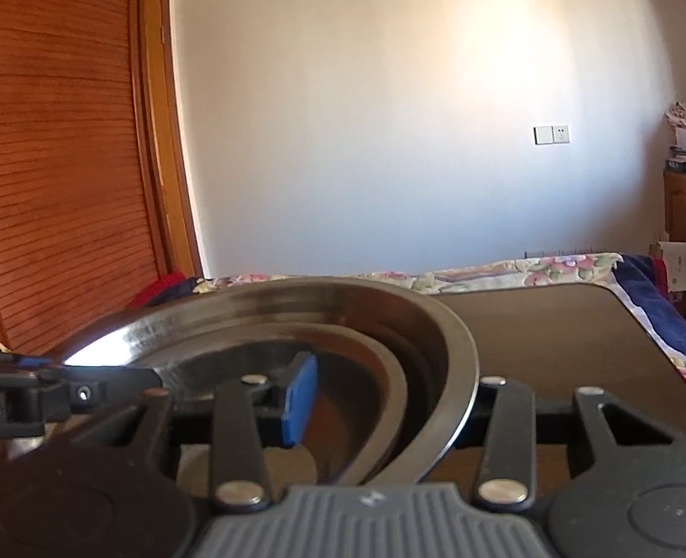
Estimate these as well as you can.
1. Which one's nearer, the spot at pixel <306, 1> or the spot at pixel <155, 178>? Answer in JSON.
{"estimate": "spot at pixel <155, 178>"}
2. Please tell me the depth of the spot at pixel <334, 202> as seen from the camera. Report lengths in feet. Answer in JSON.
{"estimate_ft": 7.3}
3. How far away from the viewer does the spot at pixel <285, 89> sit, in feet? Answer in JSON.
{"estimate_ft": 7.0}
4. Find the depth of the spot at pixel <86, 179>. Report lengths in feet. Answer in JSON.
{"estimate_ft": 3.6}
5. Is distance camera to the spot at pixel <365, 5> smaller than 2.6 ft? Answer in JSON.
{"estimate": false}
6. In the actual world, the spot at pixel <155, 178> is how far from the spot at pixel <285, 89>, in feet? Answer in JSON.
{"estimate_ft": 3.4}
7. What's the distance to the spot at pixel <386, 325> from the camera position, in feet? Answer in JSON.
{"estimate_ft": 0.6}
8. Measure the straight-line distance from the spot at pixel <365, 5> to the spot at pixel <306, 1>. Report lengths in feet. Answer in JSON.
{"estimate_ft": 1.0}
